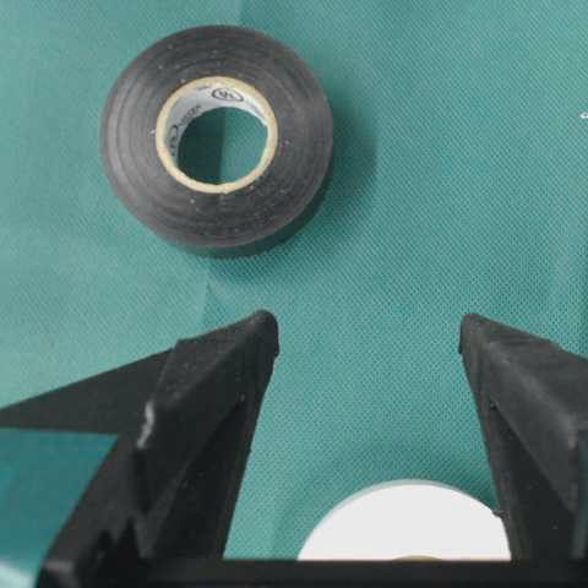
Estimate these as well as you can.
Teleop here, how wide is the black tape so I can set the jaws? Approx. 6.9 cm.
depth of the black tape Approx. 23.6 cm.
